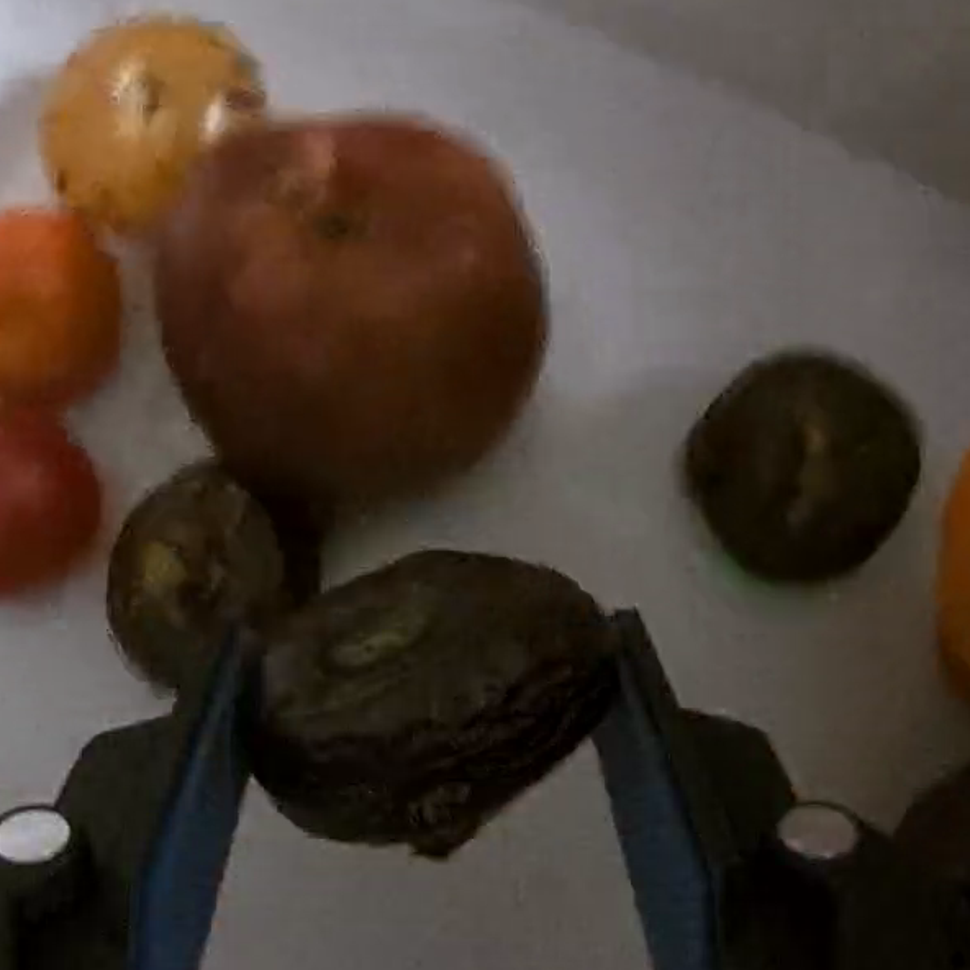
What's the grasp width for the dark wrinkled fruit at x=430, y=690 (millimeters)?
39 mm
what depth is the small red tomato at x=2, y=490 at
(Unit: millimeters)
170 mm
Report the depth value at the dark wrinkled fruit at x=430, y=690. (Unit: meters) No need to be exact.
0.10 m
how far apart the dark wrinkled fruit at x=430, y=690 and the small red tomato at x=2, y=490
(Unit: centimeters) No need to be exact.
11 cm
